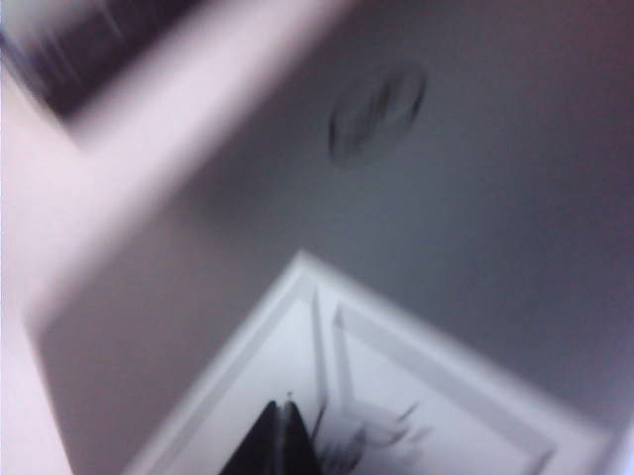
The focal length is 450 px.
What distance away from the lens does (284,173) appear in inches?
9.89

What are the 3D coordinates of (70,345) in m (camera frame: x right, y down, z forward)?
(-0.128, 0.054, 0.227)

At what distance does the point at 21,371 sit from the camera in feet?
0.747

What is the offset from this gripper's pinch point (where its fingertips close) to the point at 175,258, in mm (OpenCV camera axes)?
(-69, -27, 142)

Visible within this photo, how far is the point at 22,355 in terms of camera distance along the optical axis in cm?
22.8

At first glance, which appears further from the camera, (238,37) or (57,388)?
(238,37)

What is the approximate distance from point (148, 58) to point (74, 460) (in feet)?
0.695

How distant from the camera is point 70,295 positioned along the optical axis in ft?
0.760

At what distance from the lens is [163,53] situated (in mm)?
249

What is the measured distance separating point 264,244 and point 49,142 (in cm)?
12.5

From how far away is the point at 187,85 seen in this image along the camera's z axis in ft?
0.849

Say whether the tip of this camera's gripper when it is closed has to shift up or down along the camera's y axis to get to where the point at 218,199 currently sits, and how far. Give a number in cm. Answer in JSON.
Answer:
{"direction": "up", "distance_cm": 5.9}

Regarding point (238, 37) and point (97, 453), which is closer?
point (97, 453)

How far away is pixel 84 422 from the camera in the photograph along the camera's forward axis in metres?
0.227

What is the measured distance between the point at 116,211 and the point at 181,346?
81 mm

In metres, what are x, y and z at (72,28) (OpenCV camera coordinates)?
(-0.117, -0.097, 0.208)

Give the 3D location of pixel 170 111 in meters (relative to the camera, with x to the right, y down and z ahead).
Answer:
(-0.087, -0.072, 0.255)

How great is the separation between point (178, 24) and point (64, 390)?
200 millimetres

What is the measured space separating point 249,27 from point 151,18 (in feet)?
0.196

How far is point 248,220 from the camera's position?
245mm

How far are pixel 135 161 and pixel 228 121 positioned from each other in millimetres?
56

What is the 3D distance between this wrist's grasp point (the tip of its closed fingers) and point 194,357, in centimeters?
15.4

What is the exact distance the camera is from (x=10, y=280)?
0.230 metres
